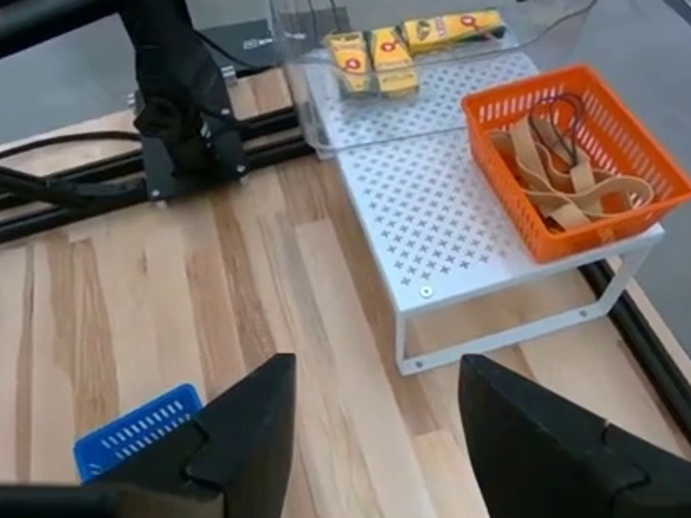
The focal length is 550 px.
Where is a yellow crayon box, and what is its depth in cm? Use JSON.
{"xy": [439, 32], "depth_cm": 56.1}
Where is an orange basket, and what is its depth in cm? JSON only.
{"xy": [626, 152], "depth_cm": 42.2}
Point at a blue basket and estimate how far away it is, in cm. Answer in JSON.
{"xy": [145, 424], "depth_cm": 48.5}
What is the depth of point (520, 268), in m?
0.421
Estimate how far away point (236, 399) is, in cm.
8.2
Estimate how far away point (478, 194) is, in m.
0.463
